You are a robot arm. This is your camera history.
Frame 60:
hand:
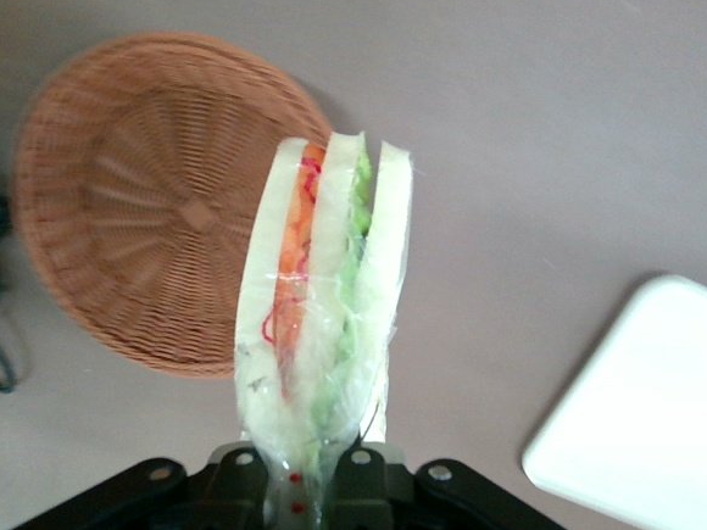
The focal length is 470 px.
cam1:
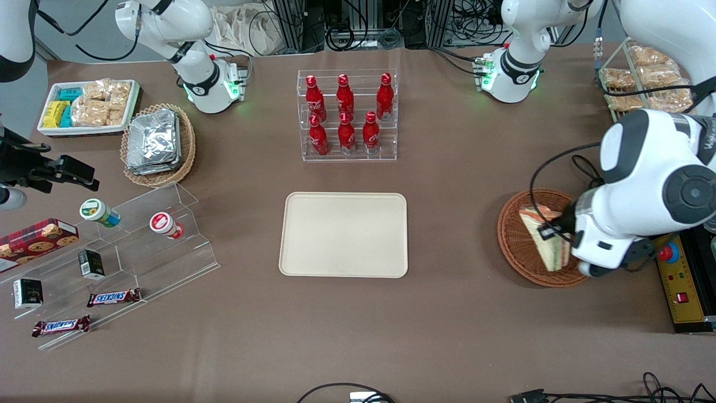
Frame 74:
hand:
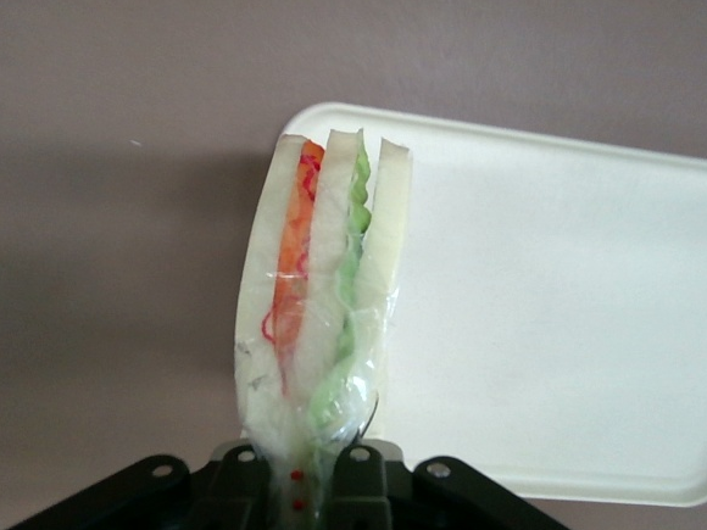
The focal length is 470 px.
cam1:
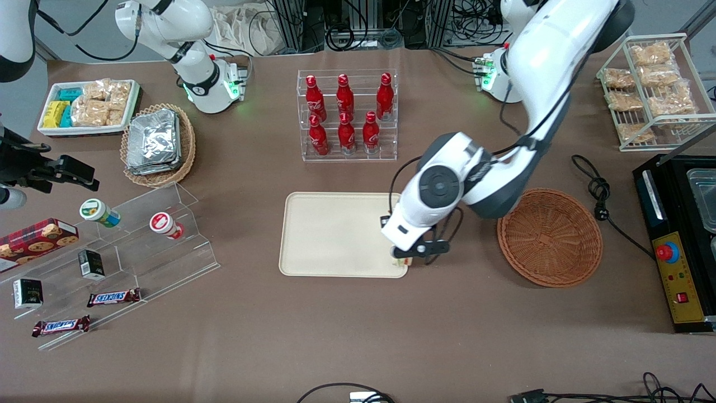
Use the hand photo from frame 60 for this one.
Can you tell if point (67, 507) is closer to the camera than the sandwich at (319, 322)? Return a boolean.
true
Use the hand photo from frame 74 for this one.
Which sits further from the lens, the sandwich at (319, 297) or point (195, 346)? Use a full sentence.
For point (195, 346) versus the sandwich at (319, 297), the deeper object is point (195, 346).
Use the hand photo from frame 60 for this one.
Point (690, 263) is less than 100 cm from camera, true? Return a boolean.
true
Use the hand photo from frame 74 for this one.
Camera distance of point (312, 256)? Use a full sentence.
Seen from the camera, point (312, 256) lies at a depth of 14.0 cm.
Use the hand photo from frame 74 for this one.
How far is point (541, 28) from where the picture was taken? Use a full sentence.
Point (541, 28) lies at roughly 28.5 cm from the camera.
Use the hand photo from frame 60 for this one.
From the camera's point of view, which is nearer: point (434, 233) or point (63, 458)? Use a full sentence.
Between point (434, 233) and point (63, 458), the one closer to the camera is point (434, 233).
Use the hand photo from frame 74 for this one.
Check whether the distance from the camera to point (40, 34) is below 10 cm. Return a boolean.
false
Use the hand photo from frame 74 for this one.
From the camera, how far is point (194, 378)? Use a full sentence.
The distance from the camera to point (194, 378) comes out to 33.1 cm.
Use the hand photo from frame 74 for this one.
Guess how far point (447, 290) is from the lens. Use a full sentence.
The photo places point (447, 290) at a depth of 32.5 cm.
